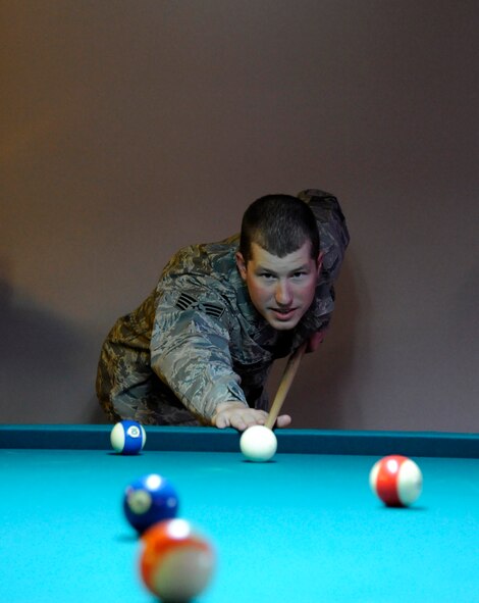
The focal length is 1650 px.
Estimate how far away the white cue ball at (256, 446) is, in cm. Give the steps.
Endpoints: (239, 443), (277, 443)
Physical size ≈ 6.2 cm
Size in the image = 277 − 239 = 38 px
Depth = focal length × physical size ÷ size in the image = 1650 × 6.2 ÷ 38 = 269.2 cm
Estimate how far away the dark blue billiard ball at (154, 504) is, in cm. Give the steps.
Endpoints: (124, 514), (175, 489)
Physical size ≈ 6.7 cm
Size in the image = √((175 − 124)² + (514 − 489)²) = 57 px
Depth = focal length × physical size ÷ size in the image = 1650 × 6.7 ÷ 57 = 193.9 cm
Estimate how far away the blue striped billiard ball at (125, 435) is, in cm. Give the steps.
Endpoints: (110, 437), (146, 437)
Physical size ≈ 5.9 cm
Size in the image = 146 − 110 = 36 px
Depth = focal length × physical size ÷ size in the image = 1650 × 5.9 ÷ 36 = 270.4 cm
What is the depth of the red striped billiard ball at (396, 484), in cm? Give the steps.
Endpoints: (369, 481), (422, 481)
Physical size ≈ 7.0 cm
Size in the image = 422 − 369 = 53 px
Depth = focal length × physical size ÷ size in the image = 1650 × 7.0 ÷ 53 = 217.9 cm
